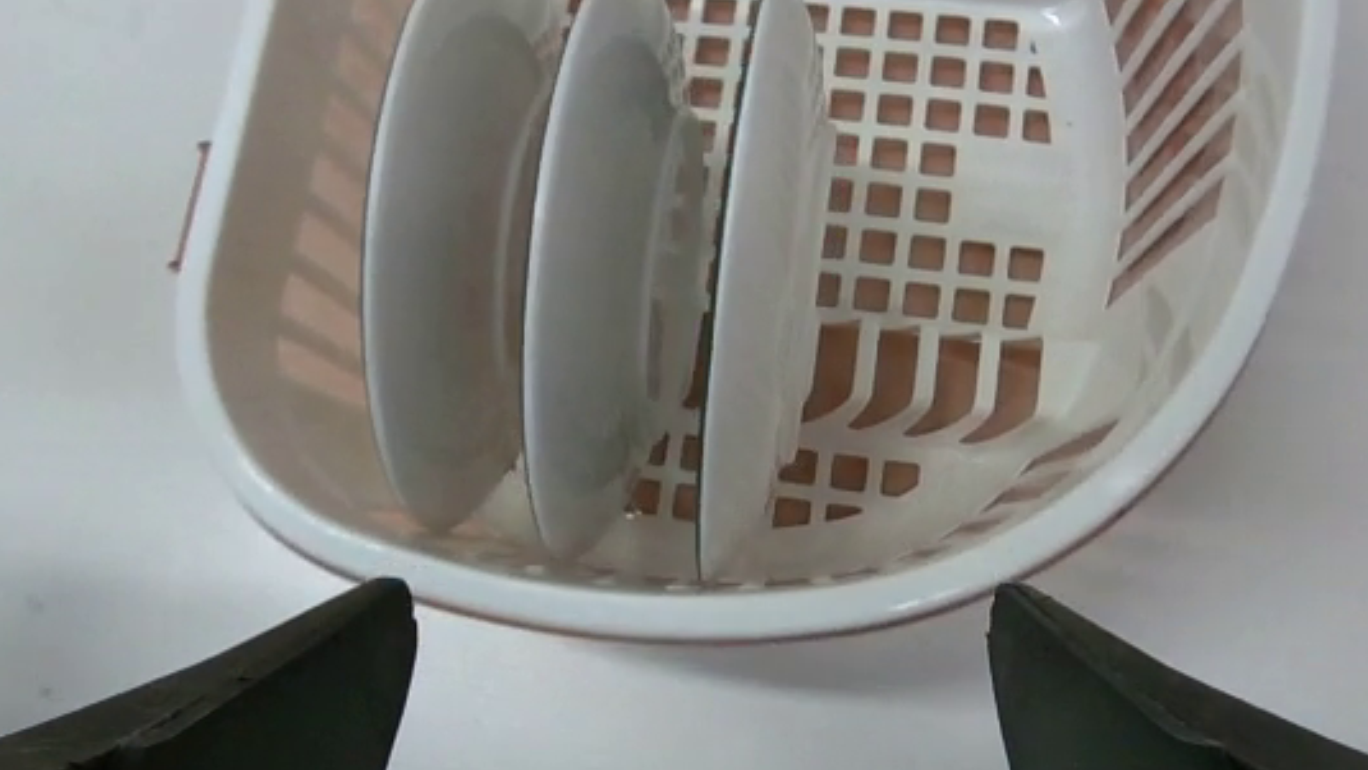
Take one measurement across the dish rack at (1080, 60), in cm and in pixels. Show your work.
Physical size ≈ 32.0 cm
Opposite edges: (187, 255), (1287, 255)
Size in pixels = 1287 - 187 = 1100 px
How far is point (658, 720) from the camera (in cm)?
43.1
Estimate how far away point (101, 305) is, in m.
0.48
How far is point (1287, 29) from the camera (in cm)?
29.5
